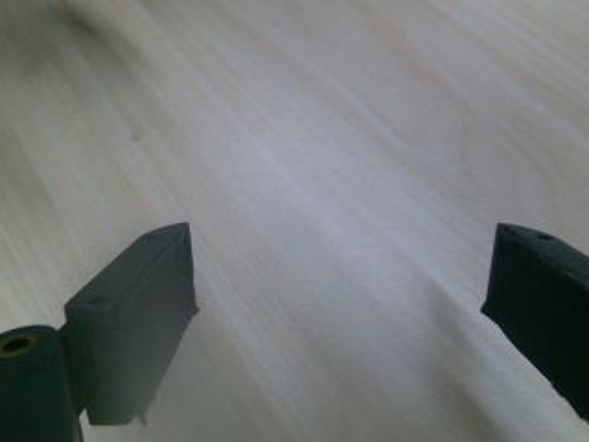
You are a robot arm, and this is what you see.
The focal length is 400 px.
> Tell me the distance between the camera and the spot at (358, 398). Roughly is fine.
5 inches.
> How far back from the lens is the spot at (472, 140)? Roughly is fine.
6 inches.
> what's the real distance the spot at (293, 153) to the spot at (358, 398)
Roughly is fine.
4 inches.
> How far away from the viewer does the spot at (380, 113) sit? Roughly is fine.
6 inches.
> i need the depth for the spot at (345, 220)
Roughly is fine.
6 inches.
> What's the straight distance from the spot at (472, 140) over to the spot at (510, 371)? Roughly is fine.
3 inches.
